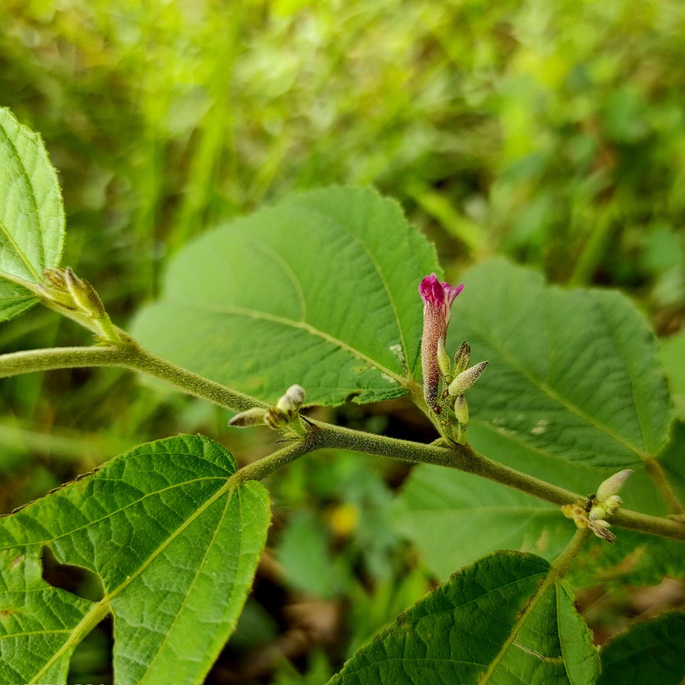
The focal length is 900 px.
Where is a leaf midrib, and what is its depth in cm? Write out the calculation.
Location: (298, 326)
Endpoints: (177, 299), (407, 379)
Size in pixels = √((407 - 177)² + (379 - 299)²) = 244 px
Actual size ≈ 4.6 cm
Distance from the camera = focal length × actual size / size in pixels = 900 × 4.6 / 244 = 17.0 cm
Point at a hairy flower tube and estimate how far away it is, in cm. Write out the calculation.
Location: (434, 329)
Endpoints: (428, 405), (435, 274)
Size in pixels = √((435 - 428)² + (405 - 274)²) = 131 px
Actual size ≈ 2.0 cm
Distance from the camera = focal length × actual size / size in pixels = 900 × 2.0 / 131 = 13.7 cm
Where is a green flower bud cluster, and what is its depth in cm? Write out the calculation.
Location: (458, 382)
Endpoints: (443, 337), (464, 442)
Size in pixels = √((464 - 443)² + (442 - 337)²) = 107 px
Actual size ≈ 1.6 cm
Distance from the camera = focal length × actual size / size in pixels = 900 × 1.6 / 107 = 13.5 cm
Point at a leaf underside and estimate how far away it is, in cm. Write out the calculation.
Location: (298, 301)
Endpoints: (132, 327), (438, 274)
Size in pixels = √((438 - 132)² + (327 - 274)²) = 311 px
Actual size ≈ 5.9 cm
Distance from the camera = focal length × actual size / size in pixels = 900 × 5.9 / 311 = 17.1 cm
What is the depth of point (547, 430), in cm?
16.4
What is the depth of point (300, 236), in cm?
17.8
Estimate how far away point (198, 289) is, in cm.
19.1
